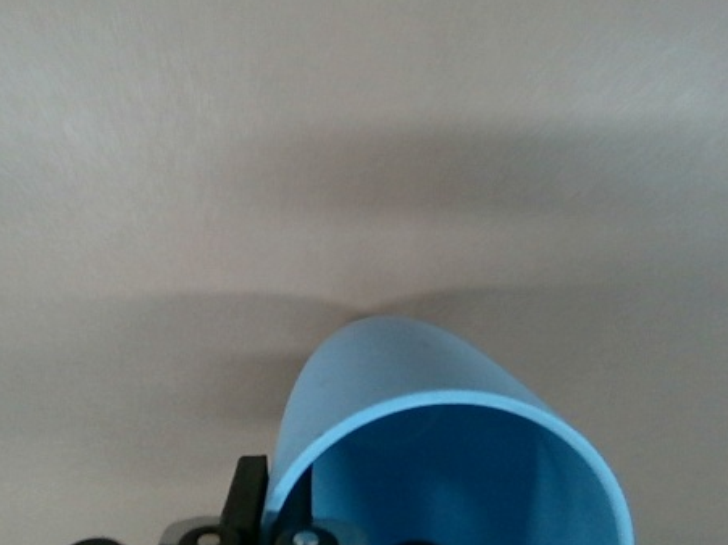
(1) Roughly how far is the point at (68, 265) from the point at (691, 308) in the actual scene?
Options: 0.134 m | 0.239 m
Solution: 0.239 m
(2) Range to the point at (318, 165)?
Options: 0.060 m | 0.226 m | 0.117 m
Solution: 0.226 m
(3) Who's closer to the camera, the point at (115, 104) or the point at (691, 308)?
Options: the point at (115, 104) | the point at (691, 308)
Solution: the point at (115, 104)
